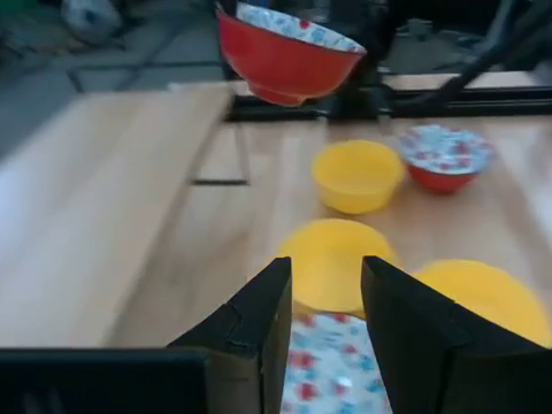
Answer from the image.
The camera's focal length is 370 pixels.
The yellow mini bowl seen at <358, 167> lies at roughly 537 mm from the camera.
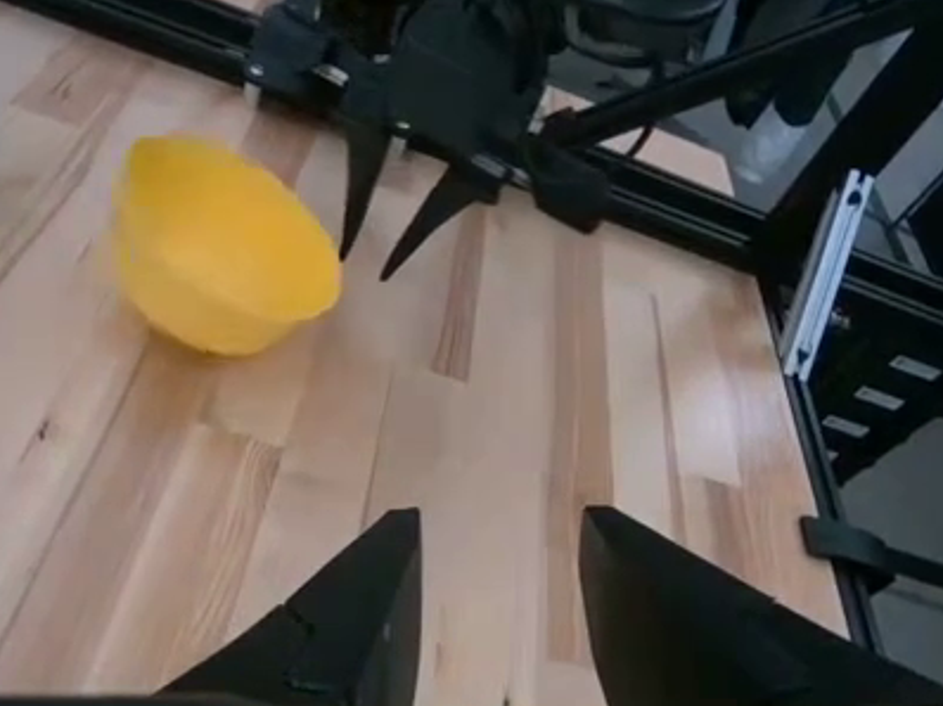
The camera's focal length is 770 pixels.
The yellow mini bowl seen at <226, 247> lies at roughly 428 mm from the camera.
